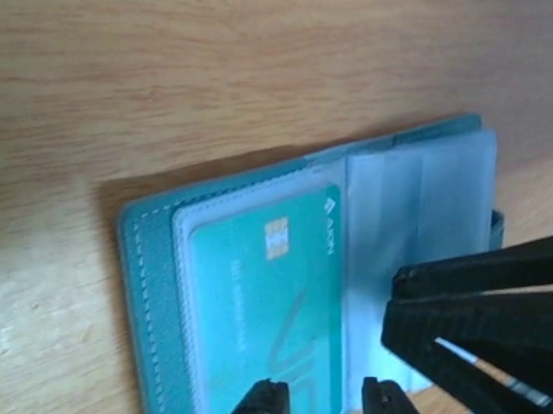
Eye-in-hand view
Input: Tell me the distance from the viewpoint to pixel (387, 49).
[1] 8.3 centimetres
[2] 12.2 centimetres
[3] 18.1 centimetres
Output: [3]
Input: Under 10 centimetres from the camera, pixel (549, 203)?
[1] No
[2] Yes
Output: [1]
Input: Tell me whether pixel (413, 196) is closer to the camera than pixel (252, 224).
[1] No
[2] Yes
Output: [1]
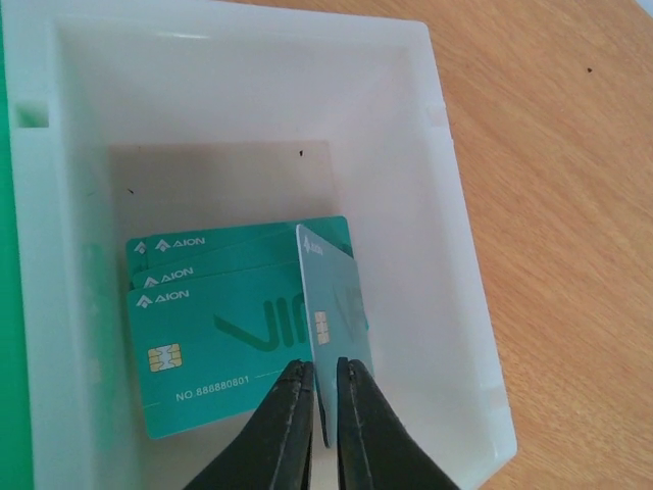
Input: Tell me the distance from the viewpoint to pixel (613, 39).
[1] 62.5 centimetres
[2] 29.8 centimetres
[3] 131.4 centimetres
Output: [2]
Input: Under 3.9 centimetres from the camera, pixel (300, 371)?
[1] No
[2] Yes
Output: [1]
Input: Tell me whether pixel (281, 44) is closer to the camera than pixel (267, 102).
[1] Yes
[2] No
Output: [1]
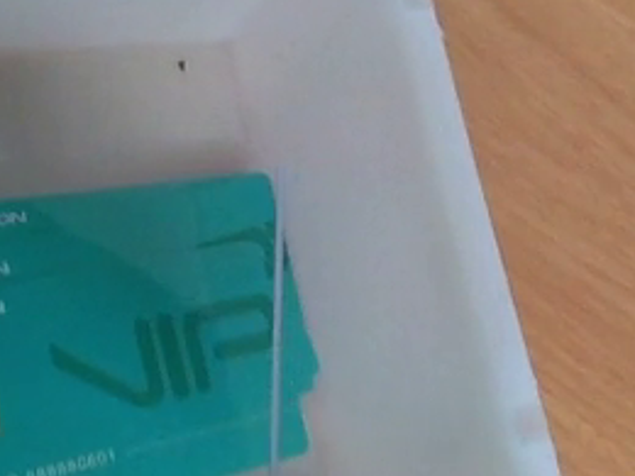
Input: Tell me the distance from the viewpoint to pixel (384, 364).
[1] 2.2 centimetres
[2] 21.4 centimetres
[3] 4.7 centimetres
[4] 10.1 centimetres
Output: [2]
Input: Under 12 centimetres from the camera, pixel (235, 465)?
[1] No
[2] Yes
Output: [1]
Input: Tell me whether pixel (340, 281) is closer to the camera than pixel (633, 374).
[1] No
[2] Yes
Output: [2]
